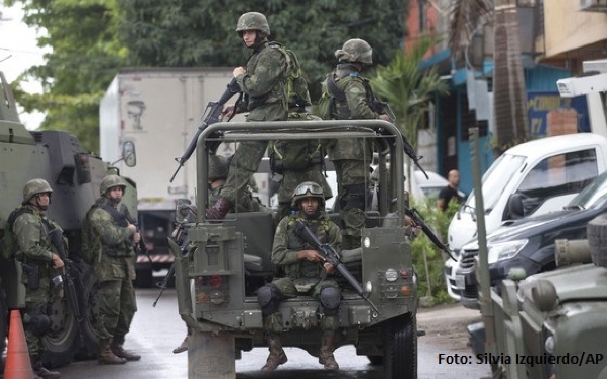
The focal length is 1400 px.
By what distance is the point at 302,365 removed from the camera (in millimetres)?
13188

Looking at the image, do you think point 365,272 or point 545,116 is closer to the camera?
point 365,272

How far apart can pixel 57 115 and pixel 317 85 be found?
15.3 metres

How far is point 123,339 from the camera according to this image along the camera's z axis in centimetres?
1424

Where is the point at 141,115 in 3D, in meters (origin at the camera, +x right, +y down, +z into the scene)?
(-2.79, -1.28, 24.14)

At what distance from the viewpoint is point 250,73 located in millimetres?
11422

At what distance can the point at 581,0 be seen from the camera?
1981 cm

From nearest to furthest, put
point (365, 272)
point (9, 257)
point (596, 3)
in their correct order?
point (365, 272), point (9, 257), point (596, 3)

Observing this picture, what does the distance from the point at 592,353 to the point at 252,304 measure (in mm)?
4382

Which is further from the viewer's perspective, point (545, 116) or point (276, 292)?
point (545, 116)

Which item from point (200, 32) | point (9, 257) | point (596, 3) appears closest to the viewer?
point (9, 257)

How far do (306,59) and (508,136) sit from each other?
31.8ft

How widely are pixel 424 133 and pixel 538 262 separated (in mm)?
25873

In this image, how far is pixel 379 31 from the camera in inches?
1236

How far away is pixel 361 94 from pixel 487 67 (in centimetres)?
1808

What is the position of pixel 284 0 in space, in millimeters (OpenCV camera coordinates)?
(-424, -4117, 30547)

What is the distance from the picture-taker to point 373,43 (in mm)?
31391

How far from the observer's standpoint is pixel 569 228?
13055 mm

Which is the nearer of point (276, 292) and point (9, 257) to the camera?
point (276, 292)

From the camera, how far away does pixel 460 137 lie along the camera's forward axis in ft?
117

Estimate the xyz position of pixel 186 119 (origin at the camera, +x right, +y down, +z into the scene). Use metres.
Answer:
(-2.01, -1.20, 24.02)

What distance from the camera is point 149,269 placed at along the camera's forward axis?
23.6 metres

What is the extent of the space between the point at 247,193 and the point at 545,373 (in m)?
5.18
